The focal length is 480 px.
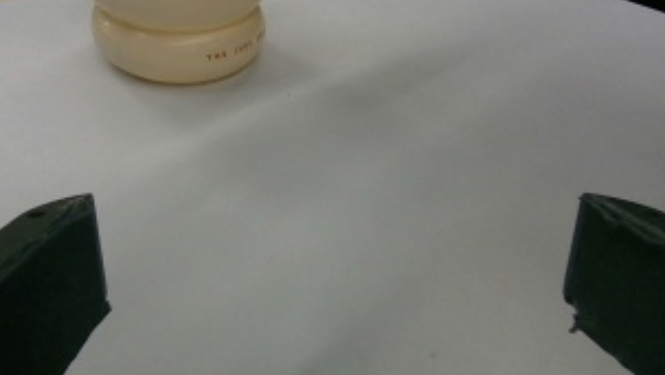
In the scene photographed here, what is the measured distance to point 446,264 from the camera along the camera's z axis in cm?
20.8

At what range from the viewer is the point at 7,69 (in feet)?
0.86

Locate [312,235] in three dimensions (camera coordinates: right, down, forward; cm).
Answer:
(-0.9, 2.1, 20.9)

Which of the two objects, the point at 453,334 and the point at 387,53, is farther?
the point at 387,53

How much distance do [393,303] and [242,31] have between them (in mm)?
175

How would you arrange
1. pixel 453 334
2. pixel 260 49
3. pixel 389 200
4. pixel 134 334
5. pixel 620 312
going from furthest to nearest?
pixel 260 49, pixel 389 200, pixel 453 334, pixel 134 334, pixel 620 312

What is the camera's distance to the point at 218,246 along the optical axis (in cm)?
19.7

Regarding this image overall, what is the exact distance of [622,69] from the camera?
1.201 feet

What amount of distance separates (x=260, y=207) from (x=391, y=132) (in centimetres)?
9.4

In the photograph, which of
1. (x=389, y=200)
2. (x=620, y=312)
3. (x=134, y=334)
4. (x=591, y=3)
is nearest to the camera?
(x=620, y=312)

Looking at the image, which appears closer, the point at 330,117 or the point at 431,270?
the point at 431,270

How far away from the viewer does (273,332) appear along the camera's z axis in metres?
0.17

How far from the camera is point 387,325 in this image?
0.18 metres

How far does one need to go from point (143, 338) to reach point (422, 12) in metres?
0.33

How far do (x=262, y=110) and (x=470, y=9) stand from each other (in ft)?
0.77

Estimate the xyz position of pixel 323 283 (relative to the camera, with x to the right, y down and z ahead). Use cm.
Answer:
(-0.4, 3.9, 19.2)

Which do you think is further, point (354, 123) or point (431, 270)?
point (354, 123)

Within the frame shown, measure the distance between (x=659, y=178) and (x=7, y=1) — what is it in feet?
1.41

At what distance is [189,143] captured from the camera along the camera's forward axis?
239 millimetres

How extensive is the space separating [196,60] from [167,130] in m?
0.04

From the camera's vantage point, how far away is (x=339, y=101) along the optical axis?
0.28 metres

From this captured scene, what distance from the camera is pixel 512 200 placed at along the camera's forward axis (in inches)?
9.60

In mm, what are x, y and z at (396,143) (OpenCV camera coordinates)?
(34, -24, 263)
